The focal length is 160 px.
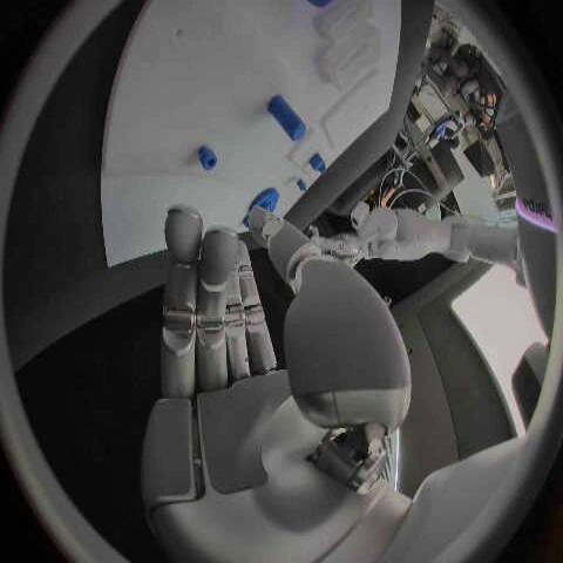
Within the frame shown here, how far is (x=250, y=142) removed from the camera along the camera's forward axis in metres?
0.146

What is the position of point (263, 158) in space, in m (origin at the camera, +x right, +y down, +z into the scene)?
(-0.017, -0.129, 0.185)

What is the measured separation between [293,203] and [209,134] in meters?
0.318

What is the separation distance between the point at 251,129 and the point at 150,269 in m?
0.234

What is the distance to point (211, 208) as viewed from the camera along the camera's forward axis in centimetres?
20.1

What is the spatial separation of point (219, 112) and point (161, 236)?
0.478ft

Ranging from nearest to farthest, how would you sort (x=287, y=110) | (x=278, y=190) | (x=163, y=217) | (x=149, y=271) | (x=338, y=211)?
(x=287, y=110)
(x=163, y=217)
(x=149, y=271)
(x=278, y=190)
(x=338, y=211)

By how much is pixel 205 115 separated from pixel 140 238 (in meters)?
0.136

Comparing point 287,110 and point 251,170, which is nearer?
point 287,110

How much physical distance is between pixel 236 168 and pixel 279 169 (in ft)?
0.298

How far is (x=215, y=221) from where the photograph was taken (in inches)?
9.32

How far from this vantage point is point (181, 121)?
0.265 ft

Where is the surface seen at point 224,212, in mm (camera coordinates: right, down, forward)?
(-83, -87, 236)

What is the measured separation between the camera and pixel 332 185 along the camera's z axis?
19.95 inches

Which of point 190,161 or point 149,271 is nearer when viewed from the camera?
point 190,161

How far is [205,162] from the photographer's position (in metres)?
0.110

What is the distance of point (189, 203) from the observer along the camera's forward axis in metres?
0.162

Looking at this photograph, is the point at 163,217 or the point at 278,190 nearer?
the point at 163,217

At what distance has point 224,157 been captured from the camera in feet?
0.464

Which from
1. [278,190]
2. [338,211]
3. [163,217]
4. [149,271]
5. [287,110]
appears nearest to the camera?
[287,110]

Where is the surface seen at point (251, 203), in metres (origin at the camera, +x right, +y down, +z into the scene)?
(-0.043, -0.107, 0.260)

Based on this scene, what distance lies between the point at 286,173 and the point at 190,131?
0.621 feet

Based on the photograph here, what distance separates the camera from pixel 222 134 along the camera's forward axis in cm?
11.6
